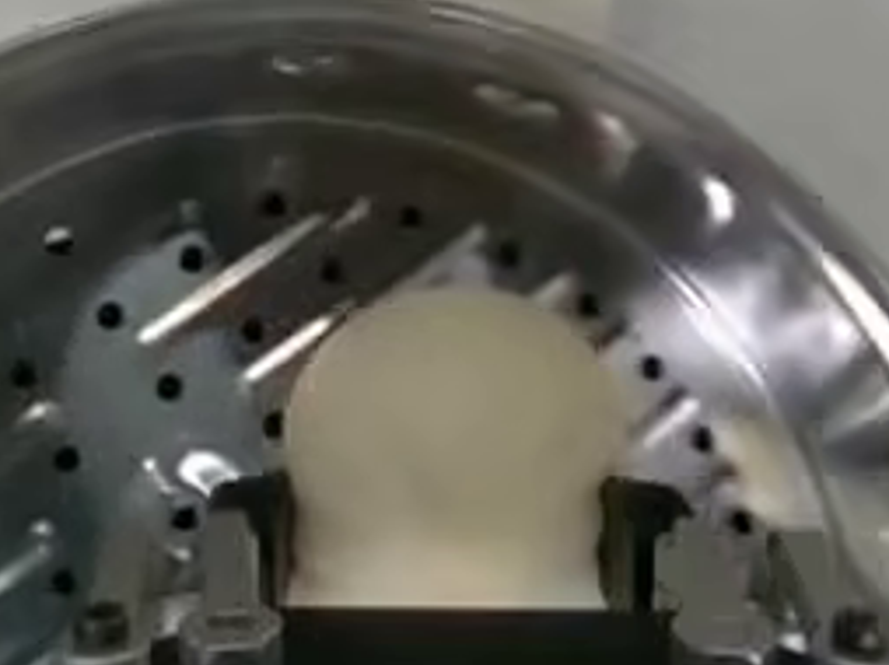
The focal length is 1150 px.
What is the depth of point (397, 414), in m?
0.225
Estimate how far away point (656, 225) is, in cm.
28.4
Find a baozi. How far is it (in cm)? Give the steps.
Location: (446, 439)
Edges: (285, 446), (624, 446)
Size in the image = 624 − 285 = 339 px
Actual size ≈ 6.7 cm
Distance from the camera = focal length × actual size ÷ size in the image = 1150 × 6.7 ÷ 339 = 22.7 cm
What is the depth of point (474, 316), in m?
0.235
